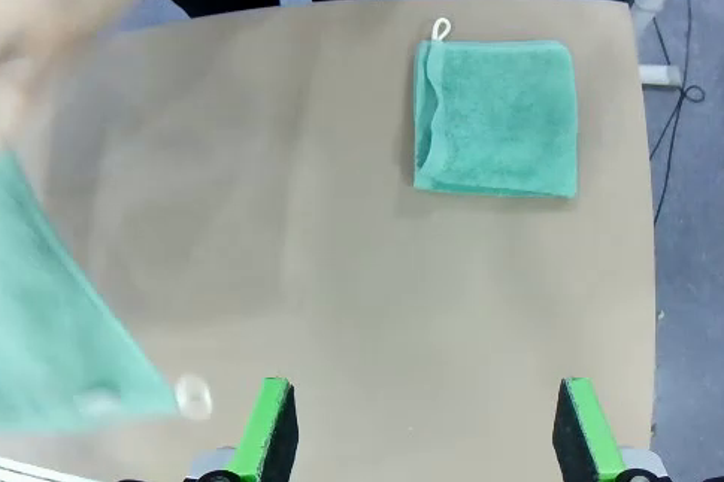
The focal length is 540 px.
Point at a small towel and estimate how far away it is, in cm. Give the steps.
Pixel: (494, 103)
Endpoints: (415, 116), (576, 119)
Apparent span = √((576 − 415)² + (119 − 116)²) = 161 px
True span ≈ 17.4 cm
Depth = focal length × true span / apparent span = 540 × 17.4 / 161 = 58.4 cm
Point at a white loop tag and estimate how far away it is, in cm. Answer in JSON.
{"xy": [442, 26], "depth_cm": 58.8}
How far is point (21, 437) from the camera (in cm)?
59.9
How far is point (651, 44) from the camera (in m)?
1.453
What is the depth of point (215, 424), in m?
0.583
